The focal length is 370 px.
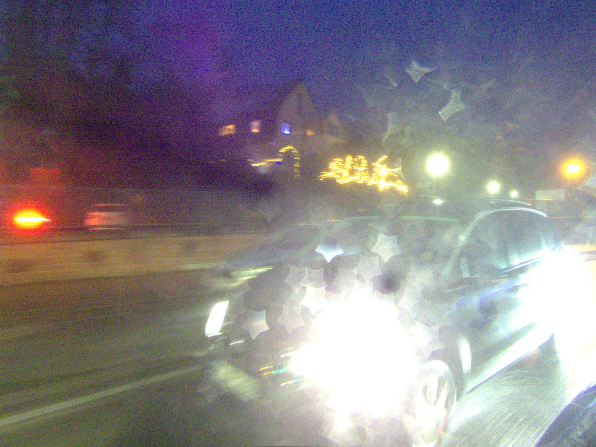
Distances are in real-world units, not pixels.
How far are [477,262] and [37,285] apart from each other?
8.31 meters

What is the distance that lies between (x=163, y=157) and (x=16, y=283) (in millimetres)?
20622

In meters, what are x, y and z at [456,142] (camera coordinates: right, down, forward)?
(31.05, -15.28, 73.68)

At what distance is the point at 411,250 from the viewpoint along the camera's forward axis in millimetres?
4421

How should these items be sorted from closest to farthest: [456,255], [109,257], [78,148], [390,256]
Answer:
[456,255] < [390,256] < [109,257] < [78,148]

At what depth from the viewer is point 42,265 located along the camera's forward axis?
7.85 m

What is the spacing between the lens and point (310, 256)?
3806 millimetres

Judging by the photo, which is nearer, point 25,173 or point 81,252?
point 81,252

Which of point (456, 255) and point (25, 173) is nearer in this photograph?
point (456, 255)

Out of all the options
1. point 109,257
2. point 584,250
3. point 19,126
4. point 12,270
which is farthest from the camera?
point 19,126

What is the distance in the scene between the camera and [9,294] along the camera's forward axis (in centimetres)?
664

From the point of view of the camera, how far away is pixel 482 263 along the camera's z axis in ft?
12.5

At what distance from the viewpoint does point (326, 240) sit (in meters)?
3.97

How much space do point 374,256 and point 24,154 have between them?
2149 cm

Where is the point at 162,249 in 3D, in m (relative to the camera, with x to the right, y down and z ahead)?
(-3.54, 0.64, 9.54)

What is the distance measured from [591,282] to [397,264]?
7.85 m

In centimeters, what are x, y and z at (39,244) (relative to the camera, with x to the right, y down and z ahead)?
(-563, 43, 785)

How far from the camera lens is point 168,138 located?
76.9ft

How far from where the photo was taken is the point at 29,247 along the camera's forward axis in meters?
7.71

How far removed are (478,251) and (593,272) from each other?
9.92 meters

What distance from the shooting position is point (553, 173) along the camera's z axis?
190 ft

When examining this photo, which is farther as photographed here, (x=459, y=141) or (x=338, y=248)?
(x=459, y=141)

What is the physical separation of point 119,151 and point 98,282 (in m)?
27.5
